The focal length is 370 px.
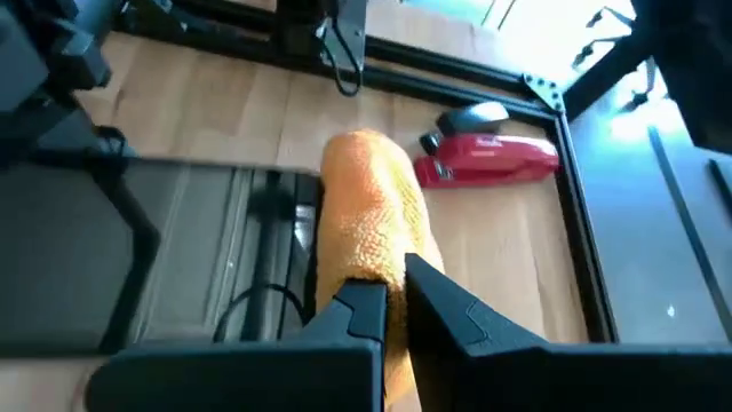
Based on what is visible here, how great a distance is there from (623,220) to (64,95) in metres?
1.960

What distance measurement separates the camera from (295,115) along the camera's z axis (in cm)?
43.8

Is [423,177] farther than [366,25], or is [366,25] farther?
[366,25]

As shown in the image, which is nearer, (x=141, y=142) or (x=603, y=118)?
(x=141, y=142)

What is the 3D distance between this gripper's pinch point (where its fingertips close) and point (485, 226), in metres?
0.353

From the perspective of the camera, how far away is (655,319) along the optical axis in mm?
1456

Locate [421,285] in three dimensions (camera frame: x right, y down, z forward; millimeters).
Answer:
(12, 17, 83)

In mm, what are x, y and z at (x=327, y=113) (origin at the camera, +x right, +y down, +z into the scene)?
(-49, -113, 451)

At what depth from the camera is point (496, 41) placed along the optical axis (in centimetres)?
58.8

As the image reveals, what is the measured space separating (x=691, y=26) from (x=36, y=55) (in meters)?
1.087

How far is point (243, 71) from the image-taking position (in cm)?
44.5

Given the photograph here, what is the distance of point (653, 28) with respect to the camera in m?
0.870

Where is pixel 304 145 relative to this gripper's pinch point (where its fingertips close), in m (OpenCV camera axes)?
(-0.083, -0.088, 0.314)

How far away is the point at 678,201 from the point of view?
5.883 ft

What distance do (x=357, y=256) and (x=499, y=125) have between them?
0.442 metres

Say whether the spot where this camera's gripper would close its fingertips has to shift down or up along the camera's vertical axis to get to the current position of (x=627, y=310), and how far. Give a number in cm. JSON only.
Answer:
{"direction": "down", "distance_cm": 38.5}

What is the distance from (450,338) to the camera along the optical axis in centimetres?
6.2

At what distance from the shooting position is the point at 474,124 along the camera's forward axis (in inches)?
17.31

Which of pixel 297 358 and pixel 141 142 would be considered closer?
pixel 297 358

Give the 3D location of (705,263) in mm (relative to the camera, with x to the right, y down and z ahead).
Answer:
(1510, 253, 1652)

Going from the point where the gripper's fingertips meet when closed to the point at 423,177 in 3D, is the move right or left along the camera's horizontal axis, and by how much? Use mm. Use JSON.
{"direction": "right", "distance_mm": 54}

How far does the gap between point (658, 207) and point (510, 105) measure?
1703mm

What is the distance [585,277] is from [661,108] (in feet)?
7.486

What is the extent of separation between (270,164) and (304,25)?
6.34 inches

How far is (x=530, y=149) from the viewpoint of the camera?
440mm

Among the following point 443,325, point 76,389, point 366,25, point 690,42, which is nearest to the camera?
point 443,325

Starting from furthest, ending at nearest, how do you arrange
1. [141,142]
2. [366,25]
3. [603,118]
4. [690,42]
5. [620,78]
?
[603,118]
[620,78]
[690,42]
[366,25]
[141,142]
